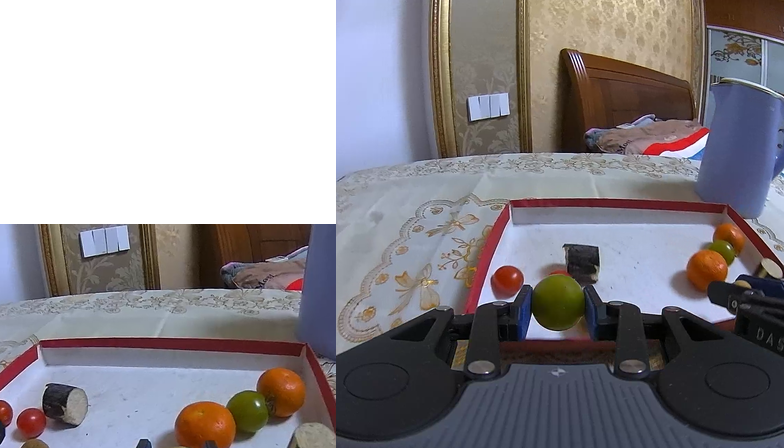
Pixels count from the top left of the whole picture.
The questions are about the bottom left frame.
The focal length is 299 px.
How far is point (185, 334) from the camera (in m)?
0.419
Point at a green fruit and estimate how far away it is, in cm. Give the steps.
Pixel: (248, 411)
Opposite edges: (240, 392), (257, 431)
Apparent span = sqrt((257 - 240)^2 + (431 - 392)^2) = 43 px
True span ≈ 3.4 cm
Depth = focal length * true span / apparent span = 299 * 3.4 / 43 = 23.6 cm
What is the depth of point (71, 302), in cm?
61.3
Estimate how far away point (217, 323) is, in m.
0.447
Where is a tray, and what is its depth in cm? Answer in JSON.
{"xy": [169, 344], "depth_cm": 32.4}
